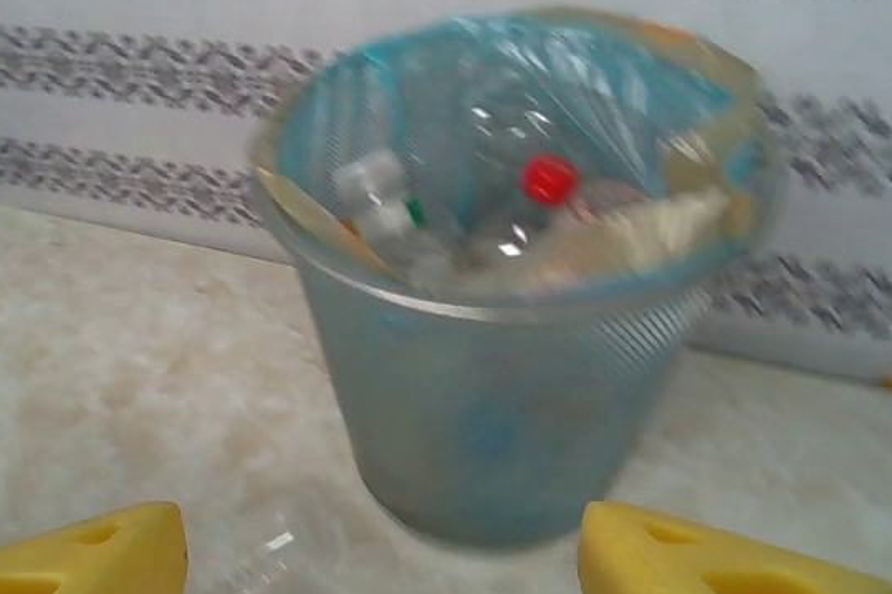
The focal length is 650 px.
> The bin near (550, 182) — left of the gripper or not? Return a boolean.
false
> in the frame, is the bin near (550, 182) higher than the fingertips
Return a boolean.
true
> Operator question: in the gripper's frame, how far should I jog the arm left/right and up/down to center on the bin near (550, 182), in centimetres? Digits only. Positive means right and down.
10.0, 3.7
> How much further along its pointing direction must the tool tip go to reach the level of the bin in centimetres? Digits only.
29.7
